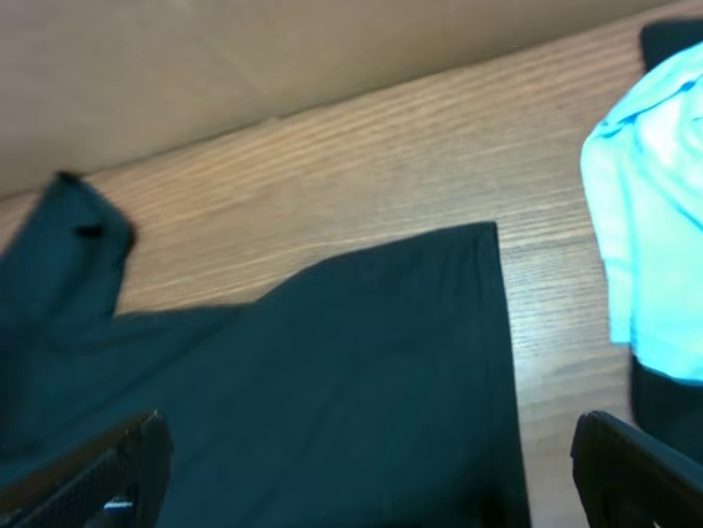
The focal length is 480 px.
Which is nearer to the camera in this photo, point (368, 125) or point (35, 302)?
point (368, 125)

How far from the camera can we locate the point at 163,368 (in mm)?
427

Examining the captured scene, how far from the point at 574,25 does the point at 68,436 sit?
569 mm

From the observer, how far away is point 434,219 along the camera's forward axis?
0.382 m

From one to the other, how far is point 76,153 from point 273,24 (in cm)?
25.3

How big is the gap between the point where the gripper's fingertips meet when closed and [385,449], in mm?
275

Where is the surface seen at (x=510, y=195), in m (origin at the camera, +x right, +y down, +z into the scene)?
(0.125, -0.053, 0.367)

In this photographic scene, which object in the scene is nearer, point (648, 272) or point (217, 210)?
point (648, 272)

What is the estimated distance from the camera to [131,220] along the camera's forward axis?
1.578 feet

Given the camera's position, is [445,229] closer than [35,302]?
Yes

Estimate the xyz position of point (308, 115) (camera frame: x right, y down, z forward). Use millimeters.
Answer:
(-40, -140, 447)

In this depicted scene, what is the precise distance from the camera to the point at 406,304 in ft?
1.218

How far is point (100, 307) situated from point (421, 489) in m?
0.339

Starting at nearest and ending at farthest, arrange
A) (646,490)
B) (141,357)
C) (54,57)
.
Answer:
(646,490)
(54,57)
(141,357)

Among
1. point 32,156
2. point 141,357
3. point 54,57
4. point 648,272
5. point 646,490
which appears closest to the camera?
point 646,490

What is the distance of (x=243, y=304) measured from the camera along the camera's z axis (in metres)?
0.418

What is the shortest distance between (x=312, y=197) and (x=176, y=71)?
150 mm

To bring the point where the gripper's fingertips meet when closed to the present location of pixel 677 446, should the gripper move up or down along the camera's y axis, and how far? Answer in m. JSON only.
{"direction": "down", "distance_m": 0.077}

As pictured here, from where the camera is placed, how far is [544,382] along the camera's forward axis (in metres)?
0.327

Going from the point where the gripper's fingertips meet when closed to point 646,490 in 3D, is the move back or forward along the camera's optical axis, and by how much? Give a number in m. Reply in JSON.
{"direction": "back", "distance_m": 0.026}

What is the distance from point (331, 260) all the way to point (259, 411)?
13.6 cm

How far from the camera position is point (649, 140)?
33.0 cm

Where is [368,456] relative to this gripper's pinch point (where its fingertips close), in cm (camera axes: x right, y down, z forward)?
(0.9, 10.9, 25.7)

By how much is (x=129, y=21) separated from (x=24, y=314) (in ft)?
1.045

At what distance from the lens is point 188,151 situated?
1.575 ft

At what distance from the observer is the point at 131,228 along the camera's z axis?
0.478 meters

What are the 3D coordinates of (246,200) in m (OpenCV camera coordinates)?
(-0.096, -0.059, 0.444)
